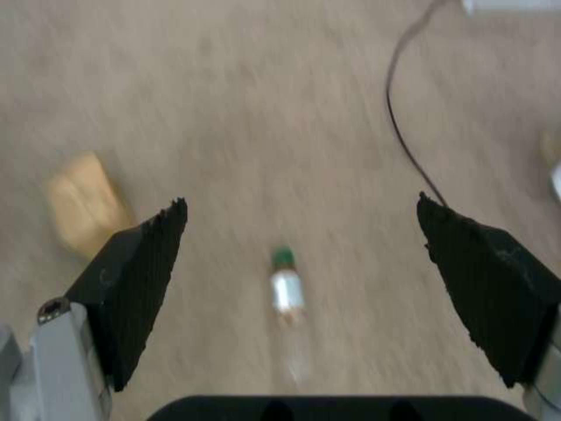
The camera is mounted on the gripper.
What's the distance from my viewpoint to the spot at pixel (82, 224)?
18.2 inches
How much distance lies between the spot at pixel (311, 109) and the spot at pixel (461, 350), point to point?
20.0 inches
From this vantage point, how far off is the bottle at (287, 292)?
18.6 inches
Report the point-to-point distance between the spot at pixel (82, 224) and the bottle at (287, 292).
13.6 inches
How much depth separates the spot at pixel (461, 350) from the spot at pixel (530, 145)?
9.0 inches
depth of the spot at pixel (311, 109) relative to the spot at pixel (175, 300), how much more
9.0 inches
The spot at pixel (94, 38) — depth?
30.8 inches
